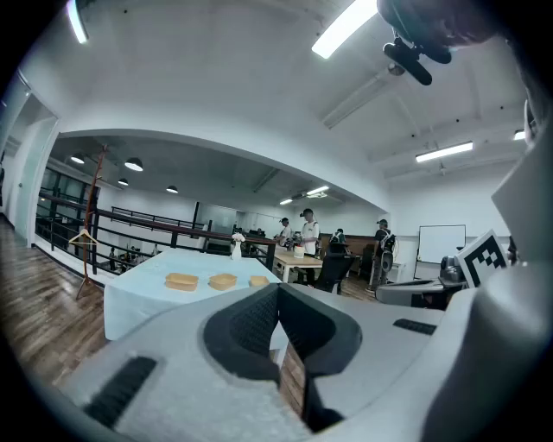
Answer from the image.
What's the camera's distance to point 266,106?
About 183.3cm from the camera.
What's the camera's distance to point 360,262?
About 390.3cm from the camera.
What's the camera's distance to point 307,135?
About 212.2cm from the camera.
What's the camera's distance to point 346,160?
About 252.8cm from the camera.
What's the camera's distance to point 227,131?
About 154.5cm from the camera.
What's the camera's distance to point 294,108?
About 205.5cm from the camera.
